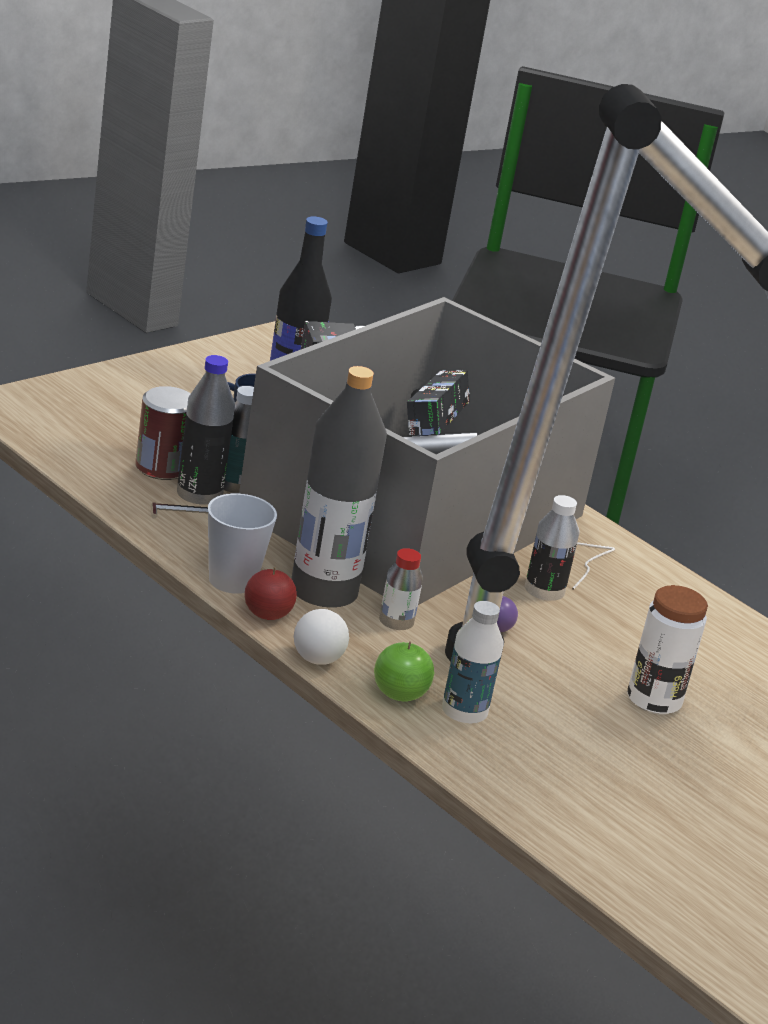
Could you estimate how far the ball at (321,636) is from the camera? around 2.37 metres
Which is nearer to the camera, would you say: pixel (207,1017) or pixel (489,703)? pixel (489,703)
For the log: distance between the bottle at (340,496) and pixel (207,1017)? around 0.83 metres
